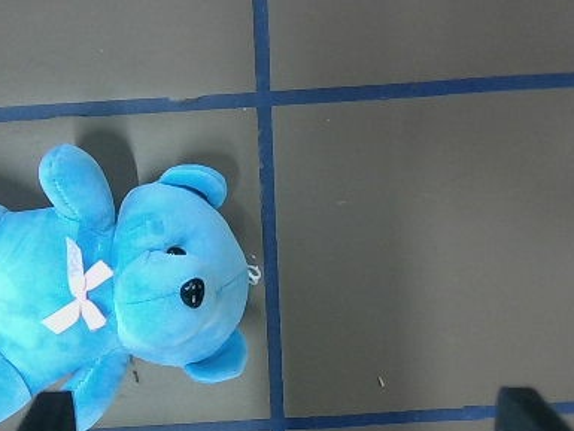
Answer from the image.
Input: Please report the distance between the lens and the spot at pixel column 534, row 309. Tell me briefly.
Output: 49.9 cm or so.
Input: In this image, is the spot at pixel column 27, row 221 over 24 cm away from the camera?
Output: yes
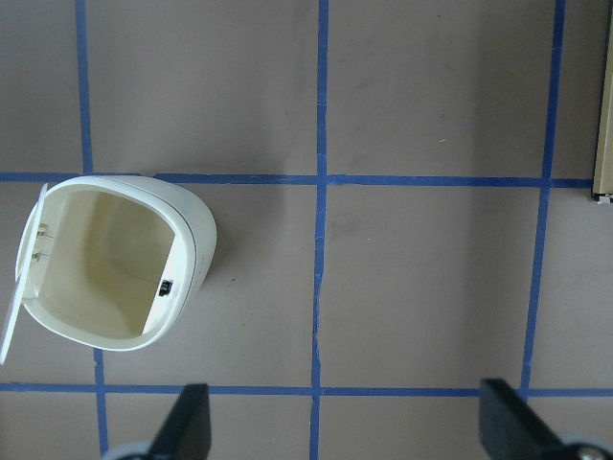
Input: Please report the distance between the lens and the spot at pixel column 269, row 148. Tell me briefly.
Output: 45.9 cm or so.
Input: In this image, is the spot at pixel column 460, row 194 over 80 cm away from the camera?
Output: no
